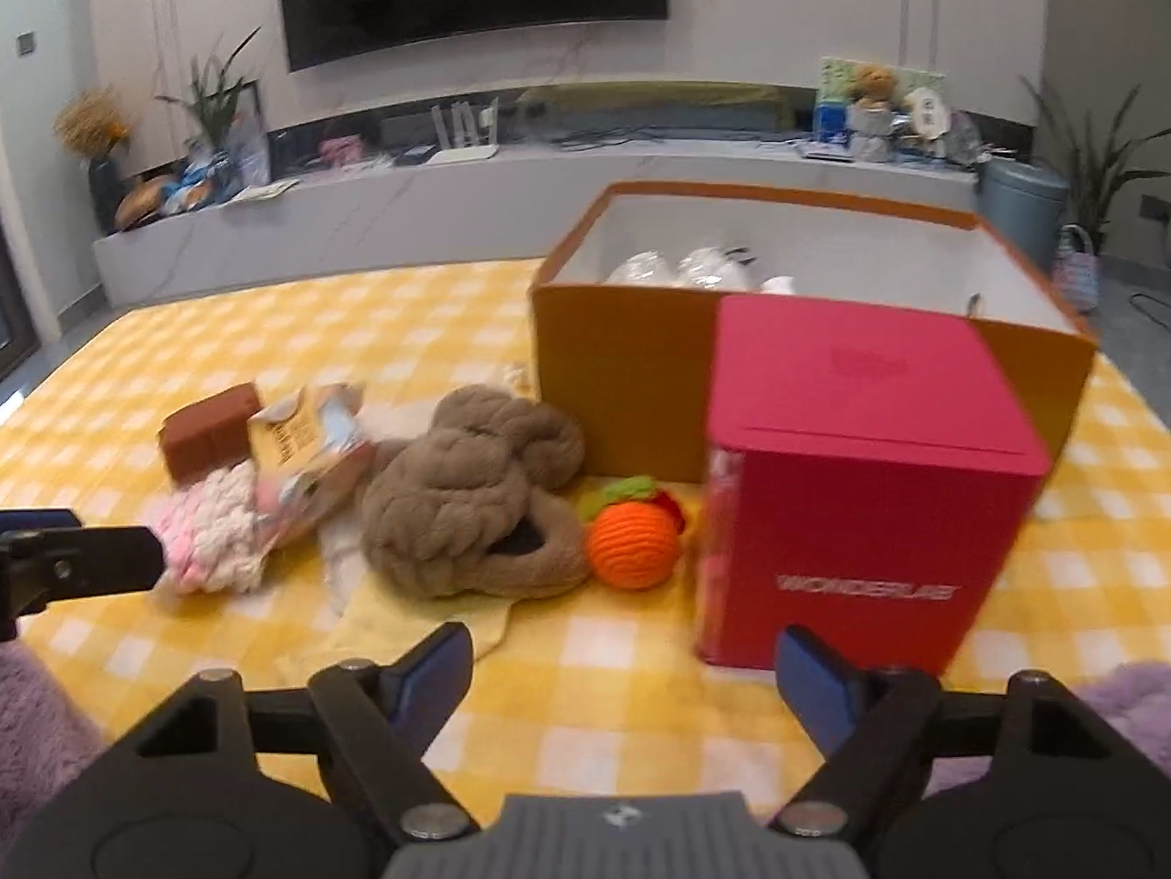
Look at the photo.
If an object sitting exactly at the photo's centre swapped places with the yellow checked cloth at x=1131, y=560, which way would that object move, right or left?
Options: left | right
right
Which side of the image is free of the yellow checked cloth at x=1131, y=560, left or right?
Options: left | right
left
